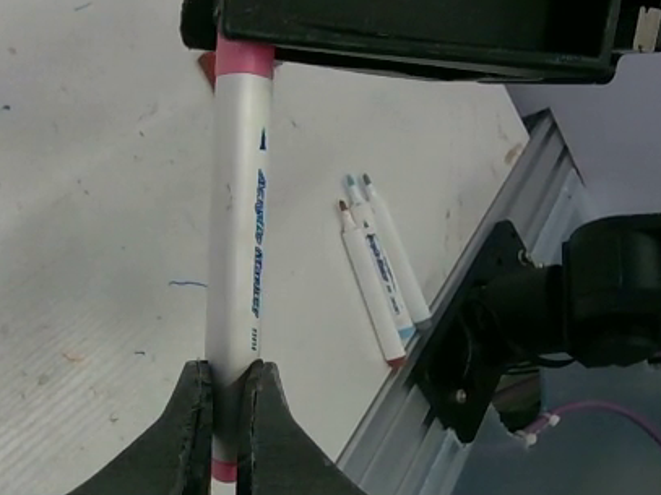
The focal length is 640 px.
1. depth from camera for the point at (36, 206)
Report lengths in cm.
26.0 cm
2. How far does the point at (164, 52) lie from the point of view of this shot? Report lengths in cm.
33.1 cm
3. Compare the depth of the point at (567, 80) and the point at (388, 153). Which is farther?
The point at (388, 153)
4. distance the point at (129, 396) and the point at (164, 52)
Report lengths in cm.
17.9 cm
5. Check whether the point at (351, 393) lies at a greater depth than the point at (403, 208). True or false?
False
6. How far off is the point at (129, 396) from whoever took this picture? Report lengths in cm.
27.3 cm
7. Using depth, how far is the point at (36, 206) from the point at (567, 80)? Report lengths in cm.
21.2 cm
